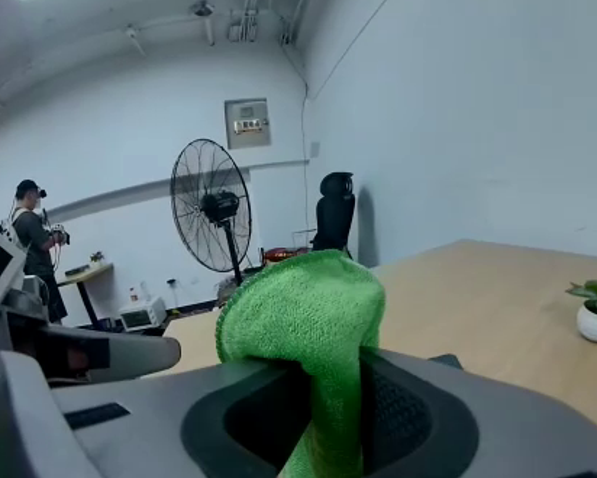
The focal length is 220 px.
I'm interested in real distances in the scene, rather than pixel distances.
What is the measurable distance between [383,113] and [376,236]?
827mm

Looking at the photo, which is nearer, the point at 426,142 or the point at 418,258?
the point at 418,258

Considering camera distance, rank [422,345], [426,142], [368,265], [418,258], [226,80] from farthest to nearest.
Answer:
[226,80], [368,265], [426,142], [418,258], [422,345]

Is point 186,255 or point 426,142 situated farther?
point 186,255

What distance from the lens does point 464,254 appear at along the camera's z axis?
0.561 m

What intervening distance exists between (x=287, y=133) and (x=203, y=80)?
1103 mm

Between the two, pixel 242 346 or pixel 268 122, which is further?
pixel 268 122

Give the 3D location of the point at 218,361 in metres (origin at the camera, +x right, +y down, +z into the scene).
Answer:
(-0.134, 0.195, 0.325)

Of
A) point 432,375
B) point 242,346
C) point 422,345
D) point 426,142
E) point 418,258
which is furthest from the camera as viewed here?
point 426,142

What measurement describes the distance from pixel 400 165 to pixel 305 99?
170.3cm

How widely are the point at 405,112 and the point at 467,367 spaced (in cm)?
119.7

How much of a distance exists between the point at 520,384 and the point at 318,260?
26.3 centimetres

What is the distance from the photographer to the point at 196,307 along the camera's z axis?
2.390 m

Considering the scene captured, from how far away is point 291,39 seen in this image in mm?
2076

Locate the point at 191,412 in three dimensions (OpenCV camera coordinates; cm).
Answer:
(-3.7, 5.7, 6.0)

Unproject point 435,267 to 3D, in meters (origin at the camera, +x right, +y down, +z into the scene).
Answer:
(0.369, 0.078, 0.521)

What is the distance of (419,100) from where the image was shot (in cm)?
86.1

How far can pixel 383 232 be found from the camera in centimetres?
140.2

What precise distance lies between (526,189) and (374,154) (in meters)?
0.966

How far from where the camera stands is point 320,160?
7.203 ft

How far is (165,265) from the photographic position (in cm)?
227.5

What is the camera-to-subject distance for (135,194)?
2110 mm

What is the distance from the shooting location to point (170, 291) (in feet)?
7.593
